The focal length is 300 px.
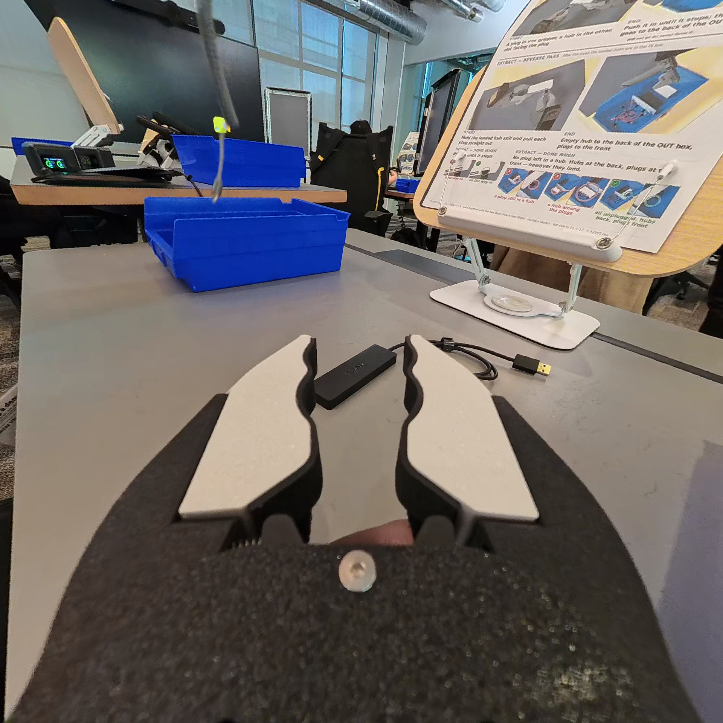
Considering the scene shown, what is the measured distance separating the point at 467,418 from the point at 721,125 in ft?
1.365

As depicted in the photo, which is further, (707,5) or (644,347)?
(644,347)

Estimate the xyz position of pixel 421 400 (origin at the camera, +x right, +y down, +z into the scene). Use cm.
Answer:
(1.8, 1.2, 9.0)

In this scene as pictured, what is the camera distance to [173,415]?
242 millimetres

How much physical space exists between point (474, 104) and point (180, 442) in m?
0.547

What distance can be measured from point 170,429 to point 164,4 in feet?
13.899

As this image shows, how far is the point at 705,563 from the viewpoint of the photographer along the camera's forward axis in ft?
0.580

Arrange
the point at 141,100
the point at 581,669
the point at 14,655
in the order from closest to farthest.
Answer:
the point at 581,669
the point at 14,655
the point at 141,100

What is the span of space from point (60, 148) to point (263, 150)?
0.423 m

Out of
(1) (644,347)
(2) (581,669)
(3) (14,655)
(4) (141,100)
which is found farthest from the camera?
(4) (141,100)

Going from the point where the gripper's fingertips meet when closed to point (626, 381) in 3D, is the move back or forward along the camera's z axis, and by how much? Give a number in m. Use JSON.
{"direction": "forward", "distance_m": 0.193}

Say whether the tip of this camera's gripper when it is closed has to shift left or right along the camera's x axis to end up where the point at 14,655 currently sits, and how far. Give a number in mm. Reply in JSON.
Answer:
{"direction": "left", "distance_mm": 141}

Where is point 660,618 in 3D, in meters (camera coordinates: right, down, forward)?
(0.150, 0.129, 0.152)

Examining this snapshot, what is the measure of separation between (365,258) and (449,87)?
36.17 inches

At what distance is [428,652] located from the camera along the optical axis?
4.1 cm

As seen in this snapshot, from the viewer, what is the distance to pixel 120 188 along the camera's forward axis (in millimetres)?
603

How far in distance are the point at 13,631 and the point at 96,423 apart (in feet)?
0.429

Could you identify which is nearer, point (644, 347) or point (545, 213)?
point (545, 213)

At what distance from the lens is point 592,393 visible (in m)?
0.313

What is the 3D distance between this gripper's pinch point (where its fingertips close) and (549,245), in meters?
0.306

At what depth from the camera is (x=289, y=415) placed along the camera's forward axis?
0.084 m

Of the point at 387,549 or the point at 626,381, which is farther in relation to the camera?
the point at 626,381

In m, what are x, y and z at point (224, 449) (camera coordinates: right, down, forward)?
(-0.034, 0.021, 0.074)

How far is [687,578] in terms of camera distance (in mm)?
169

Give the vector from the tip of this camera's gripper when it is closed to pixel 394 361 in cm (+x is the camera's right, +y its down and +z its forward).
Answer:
(3.6, 1.0, 18.3)

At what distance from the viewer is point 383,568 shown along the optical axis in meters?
0.050

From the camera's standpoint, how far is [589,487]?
0.706 ft
